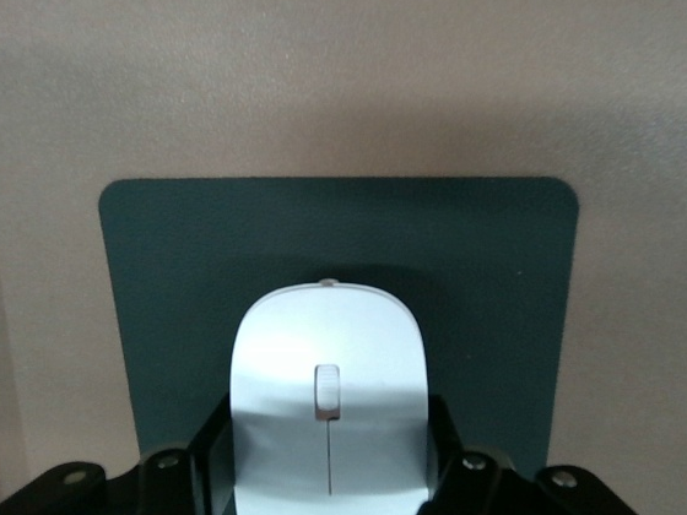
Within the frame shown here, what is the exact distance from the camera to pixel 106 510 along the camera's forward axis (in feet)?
0.35

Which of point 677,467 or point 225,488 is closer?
point 225,488

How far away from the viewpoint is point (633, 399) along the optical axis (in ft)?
0.58

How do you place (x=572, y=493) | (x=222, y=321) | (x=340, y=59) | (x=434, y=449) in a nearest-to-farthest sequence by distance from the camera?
1. (x=572, y=493)
2. (x=434, y=449)
3. (x=340, y=59)
4. (x=222, y=321)

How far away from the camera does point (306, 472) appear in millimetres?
144

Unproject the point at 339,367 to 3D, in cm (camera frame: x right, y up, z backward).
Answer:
(-0.1, -3.2, -14.0)

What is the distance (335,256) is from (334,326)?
0.112ft

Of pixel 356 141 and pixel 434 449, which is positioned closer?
pixel 434 449

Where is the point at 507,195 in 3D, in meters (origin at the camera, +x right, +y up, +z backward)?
(0.055, 0.021, -0.157)

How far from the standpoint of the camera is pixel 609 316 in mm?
167

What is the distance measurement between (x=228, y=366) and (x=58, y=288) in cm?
6.8

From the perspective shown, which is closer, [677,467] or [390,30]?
[390,30]

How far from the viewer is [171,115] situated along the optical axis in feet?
0.52

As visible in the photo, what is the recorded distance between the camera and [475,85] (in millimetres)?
148

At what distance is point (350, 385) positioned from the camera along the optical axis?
140 mm

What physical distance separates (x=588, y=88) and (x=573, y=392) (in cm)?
11.0

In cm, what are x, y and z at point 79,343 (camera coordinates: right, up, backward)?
(-10.0, -3.3, -18.4)

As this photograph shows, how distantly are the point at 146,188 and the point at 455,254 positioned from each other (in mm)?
109

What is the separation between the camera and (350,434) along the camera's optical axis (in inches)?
5.59

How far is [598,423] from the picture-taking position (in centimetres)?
17.9

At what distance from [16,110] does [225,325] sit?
0.10 meters

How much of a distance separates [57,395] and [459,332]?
0.520 ft

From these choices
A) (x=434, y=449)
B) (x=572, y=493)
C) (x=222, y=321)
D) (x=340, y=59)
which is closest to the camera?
(x=572, y=493)
